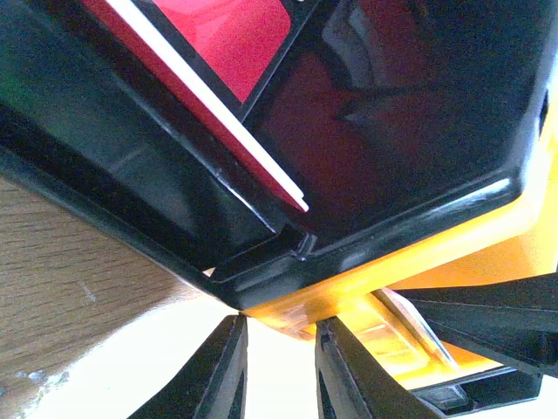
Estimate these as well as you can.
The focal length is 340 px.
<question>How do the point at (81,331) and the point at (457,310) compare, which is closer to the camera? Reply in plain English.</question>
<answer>That's the point at (81,331).</answer>
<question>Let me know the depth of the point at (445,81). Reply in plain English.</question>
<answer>7.1 centimetres from the camera.</answer>
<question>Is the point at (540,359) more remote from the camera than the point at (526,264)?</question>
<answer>No</answer>
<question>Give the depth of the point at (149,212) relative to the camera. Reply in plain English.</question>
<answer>Estimated at 7.2 centimetres.</answer>
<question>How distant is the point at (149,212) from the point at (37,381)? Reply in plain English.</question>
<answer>I'd say 5.1 centimetres.</answer>
